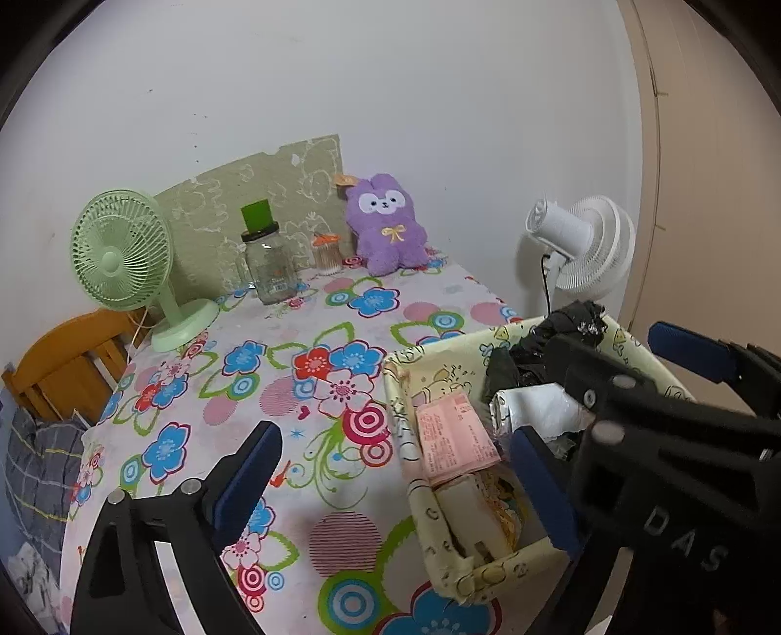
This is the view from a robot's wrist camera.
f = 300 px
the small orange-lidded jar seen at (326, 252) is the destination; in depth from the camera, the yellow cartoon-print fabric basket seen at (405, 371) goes farther
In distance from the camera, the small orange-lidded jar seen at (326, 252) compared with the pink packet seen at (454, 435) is farther.
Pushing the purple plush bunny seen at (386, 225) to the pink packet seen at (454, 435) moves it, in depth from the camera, closer
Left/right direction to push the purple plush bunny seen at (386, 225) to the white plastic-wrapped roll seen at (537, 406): right.
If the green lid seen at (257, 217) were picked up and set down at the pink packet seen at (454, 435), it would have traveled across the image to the right.
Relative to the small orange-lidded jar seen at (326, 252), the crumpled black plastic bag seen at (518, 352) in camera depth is closer.
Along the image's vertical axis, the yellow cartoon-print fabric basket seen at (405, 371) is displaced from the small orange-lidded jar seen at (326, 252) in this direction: down.
